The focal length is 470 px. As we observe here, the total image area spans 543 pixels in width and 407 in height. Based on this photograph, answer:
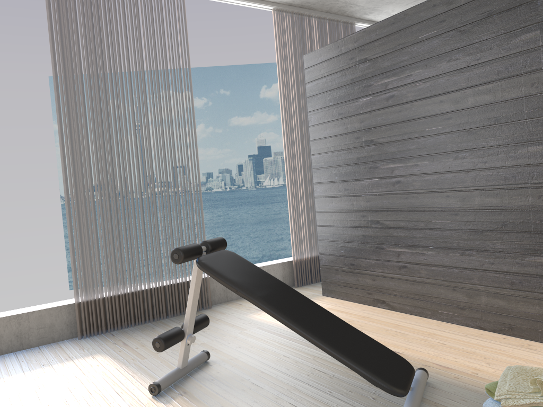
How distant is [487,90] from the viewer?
279 cm

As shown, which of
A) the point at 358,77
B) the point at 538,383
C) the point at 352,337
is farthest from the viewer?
the point at 358,77

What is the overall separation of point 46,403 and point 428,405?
1873mm

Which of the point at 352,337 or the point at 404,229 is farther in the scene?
the point at 404,229

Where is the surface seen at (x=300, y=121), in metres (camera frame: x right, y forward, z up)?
(0.29, 4.70, 0.82)

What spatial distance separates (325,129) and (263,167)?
1160 inches

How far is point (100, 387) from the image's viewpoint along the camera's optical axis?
2.56m

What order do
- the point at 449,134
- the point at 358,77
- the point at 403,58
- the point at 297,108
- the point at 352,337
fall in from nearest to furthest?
the point at 352,337
the point at 449,134
the point at 403,58
the point at 358,77
the point at 297,108

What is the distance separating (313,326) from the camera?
216cm

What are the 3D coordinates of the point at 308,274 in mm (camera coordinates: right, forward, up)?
(376, 4729, -712)

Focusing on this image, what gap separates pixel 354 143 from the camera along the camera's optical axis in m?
3.73

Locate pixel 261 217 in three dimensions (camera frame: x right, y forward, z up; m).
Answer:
(-0.74, 33.45, -0.96)

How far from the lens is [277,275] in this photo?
4598mm

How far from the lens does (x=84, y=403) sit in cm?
236

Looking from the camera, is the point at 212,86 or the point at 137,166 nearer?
the point at 137,166

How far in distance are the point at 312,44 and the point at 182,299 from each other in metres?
2.84

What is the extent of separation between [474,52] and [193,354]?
8.31ft

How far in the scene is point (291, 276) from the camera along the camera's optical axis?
15.4ft

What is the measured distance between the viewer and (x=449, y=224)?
3.09 metres

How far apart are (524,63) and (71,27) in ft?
10.1

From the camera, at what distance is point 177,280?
4138mm

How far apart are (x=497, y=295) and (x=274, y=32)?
10.2ft
